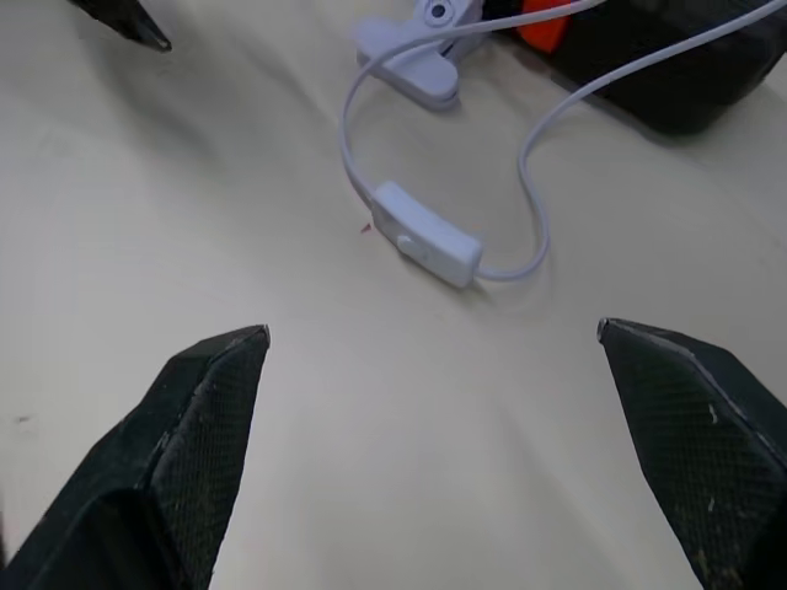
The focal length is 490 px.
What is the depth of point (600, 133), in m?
0.31
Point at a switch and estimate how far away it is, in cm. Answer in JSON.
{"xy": [427, 235], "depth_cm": 22.8}
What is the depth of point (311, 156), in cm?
26.1
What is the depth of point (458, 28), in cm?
29.2
